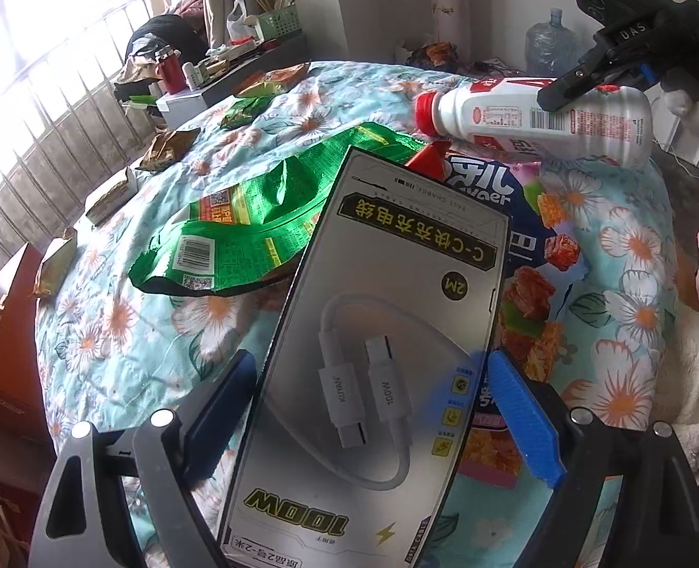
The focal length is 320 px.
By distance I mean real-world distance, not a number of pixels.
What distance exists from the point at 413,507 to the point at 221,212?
0.230m

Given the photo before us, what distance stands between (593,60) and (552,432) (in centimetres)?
21.4

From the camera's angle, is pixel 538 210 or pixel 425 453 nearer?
pixel 425 453

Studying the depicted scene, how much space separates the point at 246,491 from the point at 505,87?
27.6 centimetres

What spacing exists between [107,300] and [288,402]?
227 mm

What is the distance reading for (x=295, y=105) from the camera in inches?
13.01

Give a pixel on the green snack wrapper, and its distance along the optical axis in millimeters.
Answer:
[246, 228], 208 millimeters

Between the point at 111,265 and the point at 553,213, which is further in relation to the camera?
the point at 111,265

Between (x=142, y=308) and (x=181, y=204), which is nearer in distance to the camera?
(x=142, y=308)

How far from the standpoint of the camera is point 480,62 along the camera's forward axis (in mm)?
1183

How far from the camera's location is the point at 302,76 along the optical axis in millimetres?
400

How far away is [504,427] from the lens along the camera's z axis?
12.6 centimetres

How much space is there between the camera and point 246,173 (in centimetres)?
27.8

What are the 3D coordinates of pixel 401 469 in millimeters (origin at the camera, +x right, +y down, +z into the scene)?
(17, 63, 95)

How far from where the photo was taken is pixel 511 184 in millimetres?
194

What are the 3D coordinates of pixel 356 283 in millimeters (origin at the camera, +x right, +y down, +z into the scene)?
(2, 0, 113)

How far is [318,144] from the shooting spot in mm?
262

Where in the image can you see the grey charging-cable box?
(371, 353)

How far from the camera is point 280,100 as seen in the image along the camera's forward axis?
352 mm
